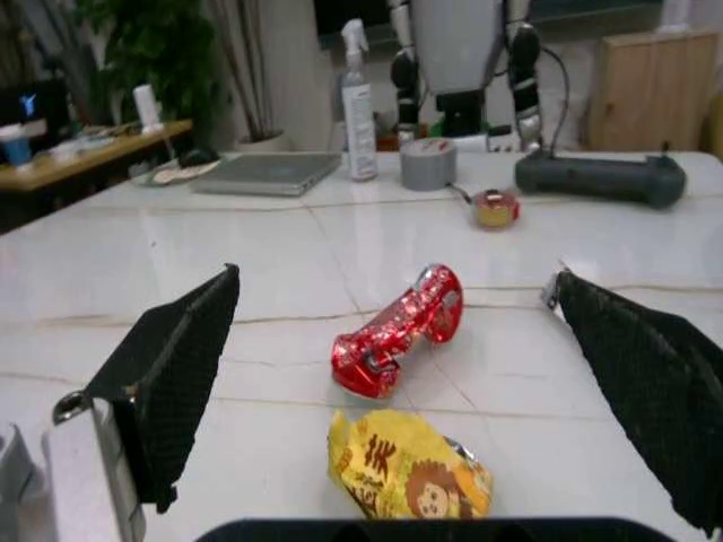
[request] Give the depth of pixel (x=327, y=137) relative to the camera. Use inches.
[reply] 108 inches.
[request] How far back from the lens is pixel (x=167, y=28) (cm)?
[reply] 248 centimetres.
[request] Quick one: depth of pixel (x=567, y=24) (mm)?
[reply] 1942 millimetres.
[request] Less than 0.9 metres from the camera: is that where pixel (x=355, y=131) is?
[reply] Yes.
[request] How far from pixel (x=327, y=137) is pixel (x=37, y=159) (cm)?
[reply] 170 centimetres.
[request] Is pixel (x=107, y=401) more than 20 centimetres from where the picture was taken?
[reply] No.
